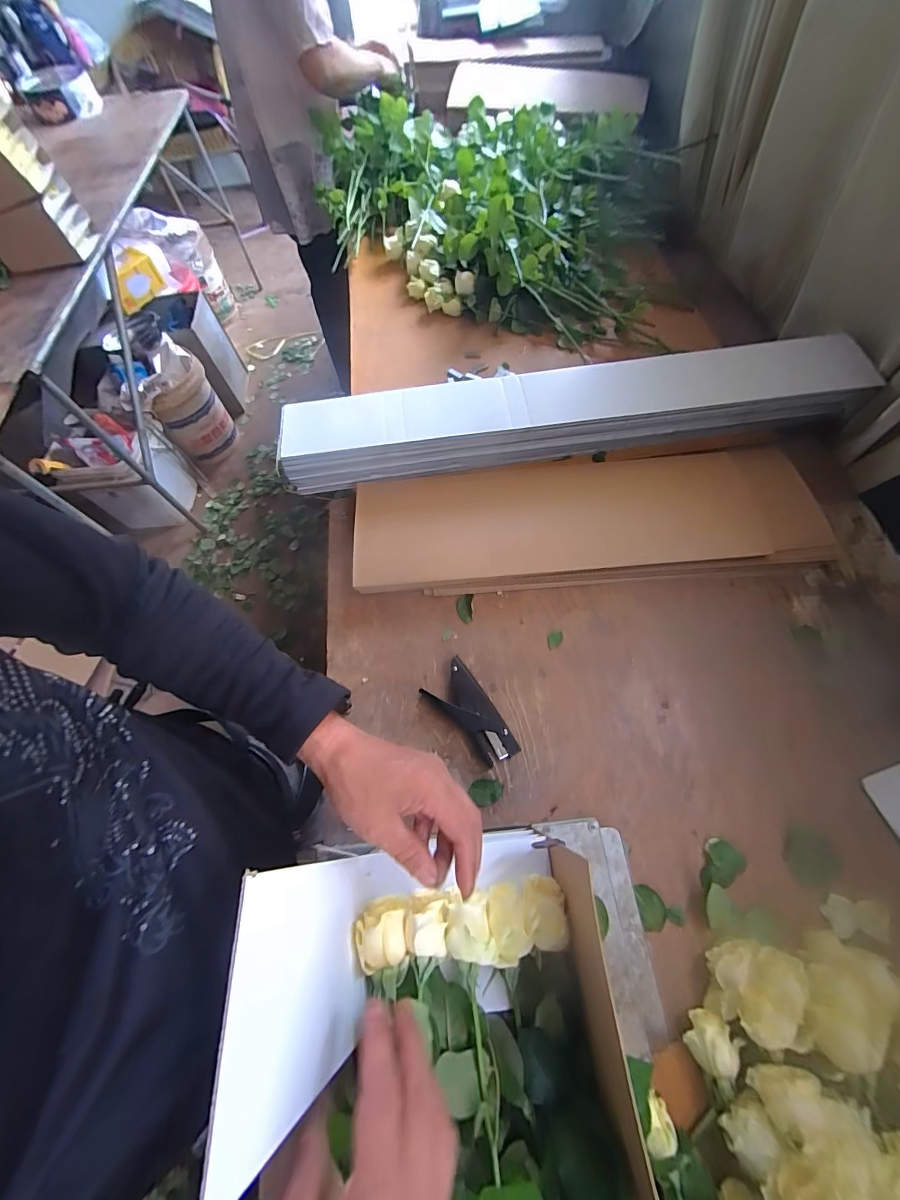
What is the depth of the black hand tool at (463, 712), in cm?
56.9
